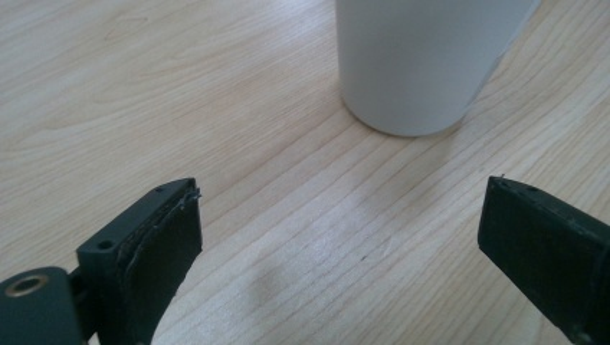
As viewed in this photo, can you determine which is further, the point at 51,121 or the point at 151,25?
the point at 151,25

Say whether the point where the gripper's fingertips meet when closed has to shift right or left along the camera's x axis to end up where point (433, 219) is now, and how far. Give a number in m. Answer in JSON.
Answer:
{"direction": "right", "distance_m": 0.047}

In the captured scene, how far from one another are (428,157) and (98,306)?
14.0 centimetres

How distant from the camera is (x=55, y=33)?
223 mm

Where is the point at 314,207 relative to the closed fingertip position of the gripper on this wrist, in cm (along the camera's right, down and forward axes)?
(-0.5, 0.9, 3.2)

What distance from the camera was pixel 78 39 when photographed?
21.7 cm

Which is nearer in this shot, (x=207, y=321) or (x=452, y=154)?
(x=207, y=321)

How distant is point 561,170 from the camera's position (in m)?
0.143

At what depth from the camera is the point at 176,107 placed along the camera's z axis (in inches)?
7.12

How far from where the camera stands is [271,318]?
12.6 centimetres

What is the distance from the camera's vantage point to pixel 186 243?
84mm

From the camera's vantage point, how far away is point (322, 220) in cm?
14.2

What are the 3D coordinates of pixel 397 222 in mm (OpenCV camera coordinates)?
(41, 22, 139)

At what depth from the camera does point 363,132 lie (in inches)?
6.35

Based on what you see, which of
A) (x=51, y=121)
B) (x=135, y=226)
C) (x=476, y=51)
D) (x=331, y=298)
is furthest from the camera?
(x=51, y=121)

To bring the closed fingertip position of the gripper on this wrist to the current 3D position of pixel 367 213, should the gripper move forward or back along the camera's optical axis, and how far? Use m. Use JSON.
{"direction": "forward", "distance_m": 0.028}

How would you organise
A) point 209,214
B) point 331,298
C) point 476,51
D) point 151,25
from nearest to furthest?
point 476,51, point 331,298, point 209,214, point 151,25

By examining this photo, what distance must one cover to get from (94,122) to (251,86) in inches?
3.69

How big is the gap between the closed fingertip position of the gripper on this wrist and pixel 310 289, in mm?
45

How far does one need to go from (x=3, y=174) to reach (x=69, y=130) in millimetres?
39

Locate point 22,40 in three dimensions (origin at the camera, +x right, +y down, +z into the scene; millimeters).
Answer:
(-202, -94, 222)

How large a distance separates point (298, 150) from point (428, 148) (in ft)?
0.211

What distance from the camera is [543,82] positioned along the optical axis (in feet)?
0.550

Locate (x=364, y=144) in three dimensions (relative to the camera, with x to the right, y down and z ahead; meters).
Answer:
(0.030, -0.014, 0.158)

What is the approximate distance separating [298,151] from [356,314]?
8.0 centimetres

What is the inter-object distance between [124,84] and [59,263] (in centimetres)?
10.9
